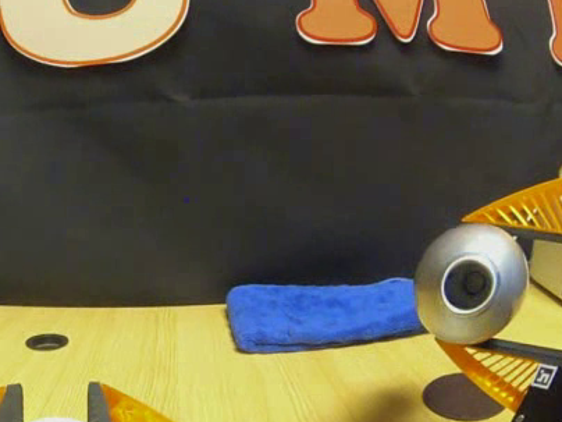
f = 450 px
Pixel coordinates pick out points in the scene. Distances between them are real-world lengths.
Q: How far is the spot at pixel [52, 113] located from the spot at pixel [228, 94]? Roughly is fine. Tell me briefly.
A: Looks like 24 centimeters.
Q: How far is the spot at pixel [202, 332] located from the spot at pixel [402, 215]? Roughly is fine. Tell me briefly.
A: Looks like 36 centimeters.
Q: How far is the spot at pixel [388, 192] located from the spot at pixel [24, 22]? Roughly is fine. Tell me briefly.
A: Looks like 59 centimeters.
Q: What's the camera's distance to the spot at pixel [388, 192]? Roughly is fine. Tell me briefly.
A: Approximately 67 centimeters.
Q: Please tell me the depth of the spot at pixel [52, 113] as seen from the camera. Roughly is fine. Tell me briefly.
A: Roughly 52 centimeters from the viewpoint.
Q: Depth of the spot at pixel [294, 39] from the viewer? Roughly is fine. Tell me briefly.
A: About 58 centimeters from the camera.
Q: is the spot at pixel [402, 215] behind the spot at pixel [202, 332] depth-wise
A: Yep
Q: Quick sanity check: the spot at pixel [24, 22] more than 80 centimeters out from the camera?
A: Nope
